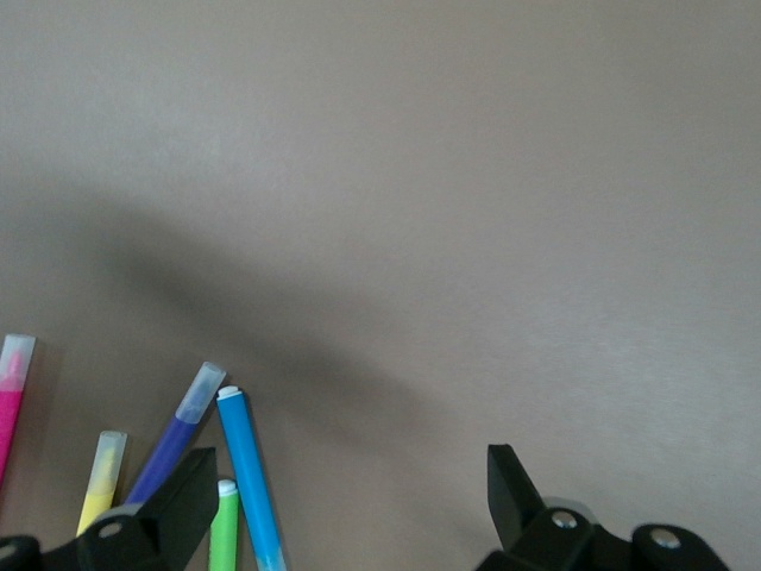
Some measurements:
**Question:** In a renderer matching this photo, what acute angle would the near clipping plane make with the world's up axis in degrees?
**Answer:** 81°.

